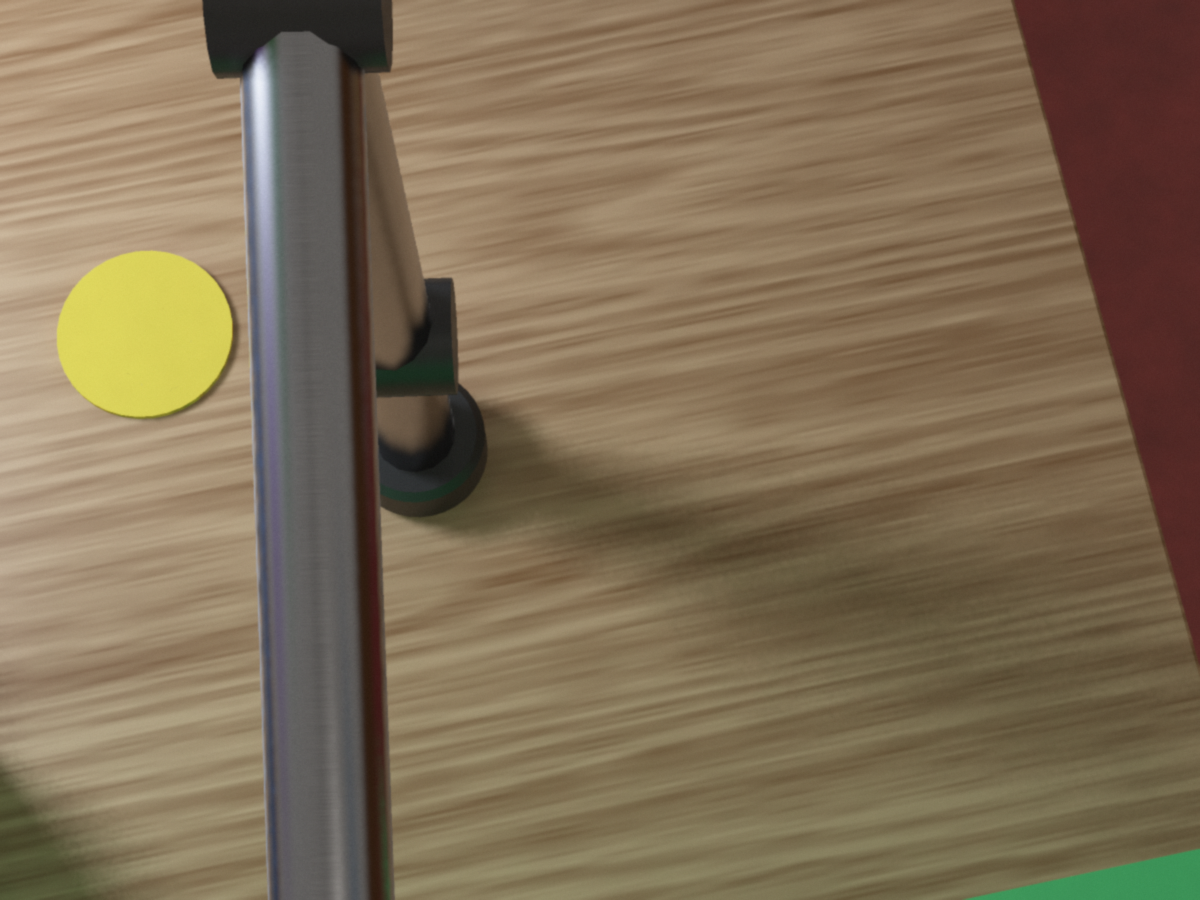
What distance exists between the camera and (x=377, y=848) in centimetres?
92.8

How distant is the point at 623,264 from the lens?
1.508 m

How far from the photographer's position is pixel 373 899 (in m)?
0.925

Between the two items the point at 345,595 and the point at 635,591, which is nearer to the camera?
the point at 345,595

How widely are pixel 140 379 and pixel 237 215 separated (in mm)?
102

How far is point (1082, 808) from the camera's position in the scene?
1422 mm

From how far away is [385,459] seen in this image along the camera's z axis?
144.0cm

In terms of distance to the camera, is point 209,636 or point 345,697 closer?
point 345,697

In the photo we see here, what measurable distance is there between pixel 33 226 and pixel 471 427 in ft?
0.867

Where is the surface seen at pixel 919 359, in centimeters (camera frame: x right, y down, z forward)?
(16.3, -4.6, 149.1)

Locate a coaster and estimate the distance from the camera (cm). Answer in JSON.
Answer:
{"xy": [145, 334], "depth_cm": 149.6}

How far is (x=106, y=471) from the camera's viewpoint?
1.479m

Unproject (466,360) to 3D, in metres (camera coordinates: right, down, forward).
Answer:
(-0.068, -0.046, 1.494)

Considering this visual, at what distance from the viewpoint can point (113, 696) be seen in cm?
144.5

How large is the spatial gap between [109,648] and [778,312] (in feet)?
1.245

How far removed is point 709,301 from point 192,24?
1.036 feet

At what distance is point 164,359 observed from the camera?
4.895 feet

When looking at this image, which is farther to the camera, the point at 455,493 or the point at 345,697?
the point at 455,493
